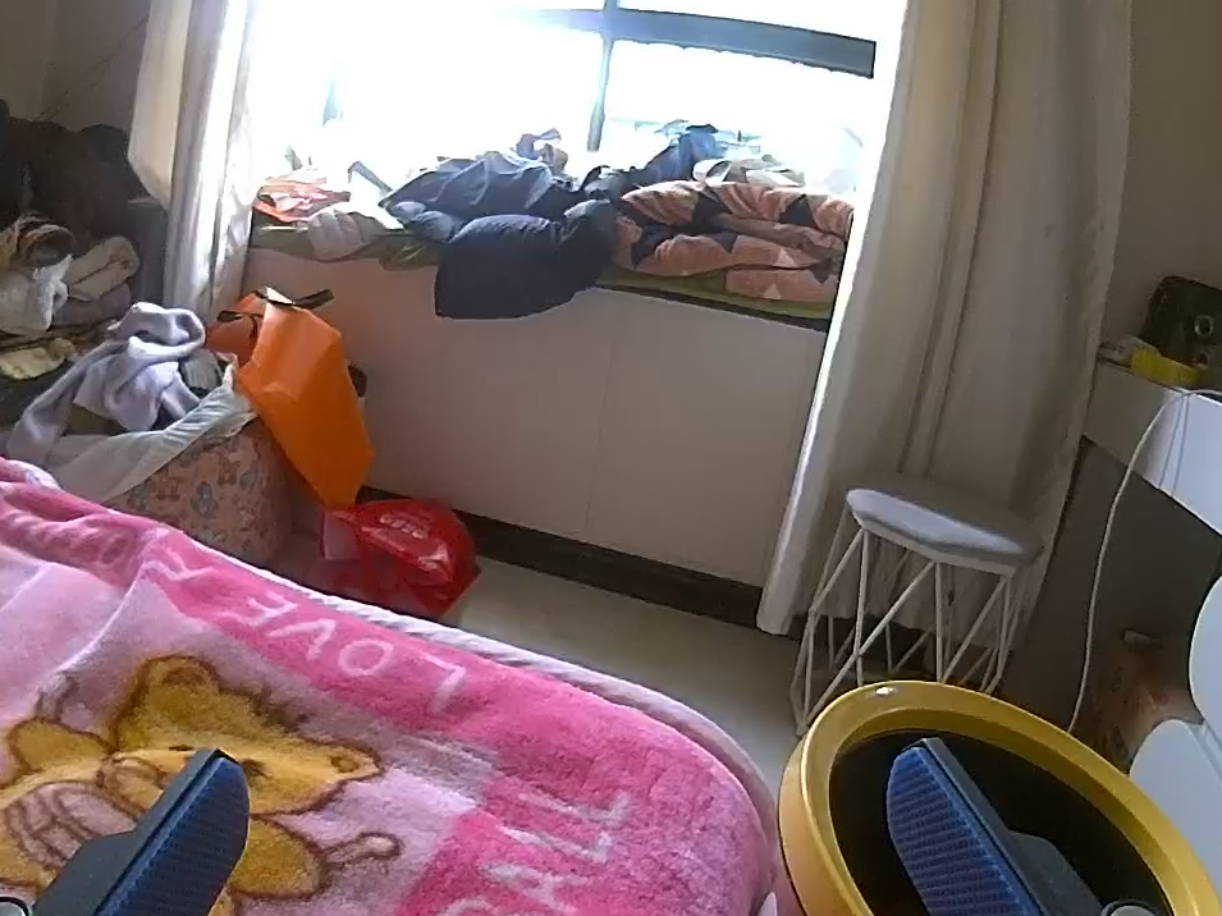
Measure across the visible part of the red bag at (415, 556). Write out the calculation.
Actual size ≈ 34.1 cm
Edge pixels: (323, 536), (477, 570)
Size in pixels = sqrt((477 - 323)^2 + (570 - 536)^2) = 158 px
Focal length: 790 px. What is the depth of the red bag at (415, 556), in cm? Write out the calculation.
Depth = focal length * actual size / size in pixels = 790 * 34.1 / 158 = 170.5 cm
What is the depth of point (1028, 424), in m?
1.253
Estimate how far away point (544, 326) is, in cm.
161.2
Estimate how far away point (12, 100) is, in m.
1.784
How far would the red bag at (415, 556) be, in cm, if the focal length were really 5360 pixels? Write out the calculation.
Depth = focal length * actual size / size in pixels = 5360 * 34.1 / 158 = 1156.8 cm
